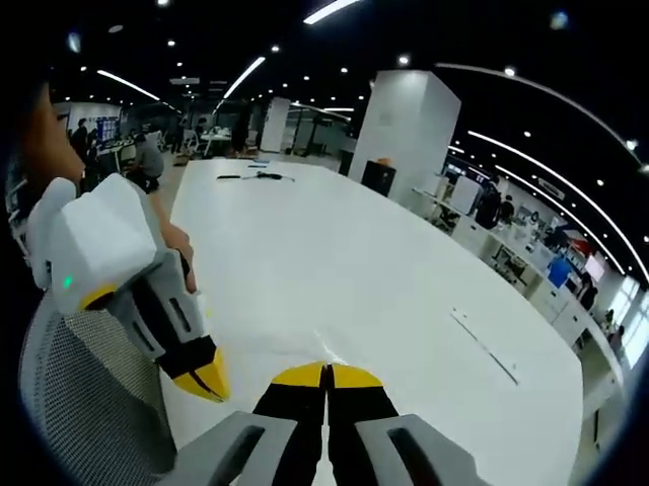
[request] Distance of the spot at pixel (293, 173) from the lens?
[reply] The spot at pixel (293, 173) is at a depth of 129.7 centimetres.
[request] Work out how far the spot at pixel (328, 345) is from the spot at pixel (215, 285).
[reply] A string stretched from the spot at pixel (328, 345) to the spot at pixel (215, 285) would measure 22.8 centimetres.
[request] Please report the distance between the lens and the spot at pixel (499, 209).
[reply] In this image, the depth of the spot at pixel (499, 209) is roughly 174.4 centimetres.
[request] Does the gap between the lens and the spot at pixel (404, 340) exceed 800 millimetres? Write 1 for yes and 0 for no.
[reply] 0
